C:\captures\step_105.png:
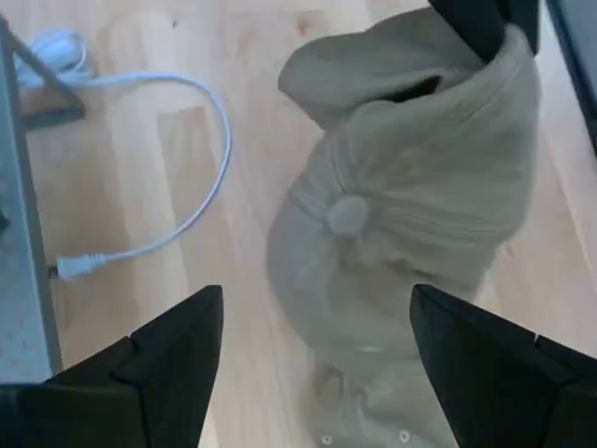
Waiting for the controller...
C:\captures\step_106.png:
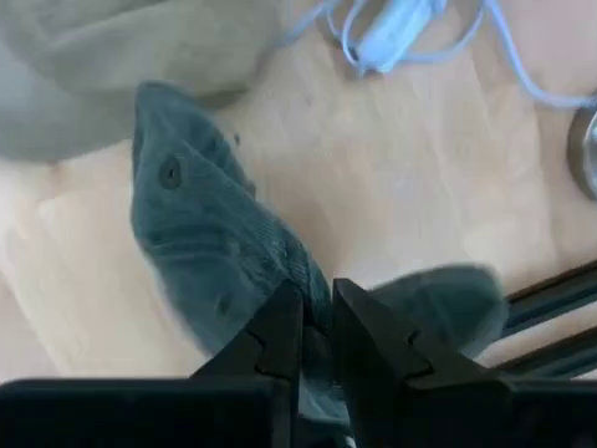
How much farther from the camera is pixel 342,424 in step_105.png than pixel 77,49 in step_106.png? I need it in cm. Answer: 8.0 cm.
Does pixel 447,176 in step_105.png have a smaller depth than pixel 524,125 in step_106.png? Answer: Yes.
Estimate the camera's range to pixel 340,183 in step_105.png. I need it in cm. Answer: About 14.9 cm.
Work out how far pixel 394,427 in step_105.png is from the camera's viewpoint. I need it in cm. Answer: About 31.0 cm.
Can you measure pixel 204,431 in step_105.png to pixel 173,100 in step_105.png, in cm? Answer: About 31.8 cm.
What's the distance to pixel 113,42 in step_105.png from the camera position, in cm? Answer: About 40.6 cm.
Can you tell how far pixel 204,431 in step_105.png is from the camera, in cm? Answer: About 35.8 cm.
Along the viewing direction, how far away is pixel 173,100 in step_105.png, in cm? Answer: About 40.0 cm.
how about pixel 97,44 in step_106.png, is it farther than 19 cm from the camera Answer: Yes.
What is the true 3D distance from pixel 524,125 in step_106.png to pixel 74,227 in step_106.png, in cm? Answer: About 34.7 cm.
